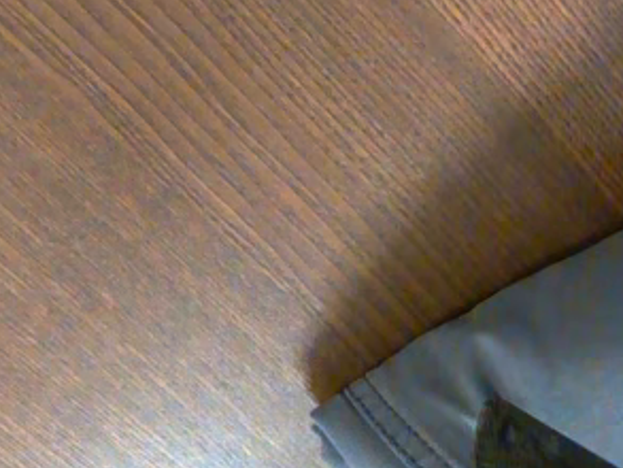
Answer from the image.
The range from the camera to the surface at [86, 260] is 0.233 m.
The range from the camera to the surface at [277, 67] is 0.232 m.
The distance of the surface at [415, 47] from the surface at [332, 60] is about 0.029 m.
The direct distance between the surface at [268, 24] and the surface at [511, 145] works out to 0.096 m.
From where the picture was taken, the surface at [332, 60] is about 0.236 m away.
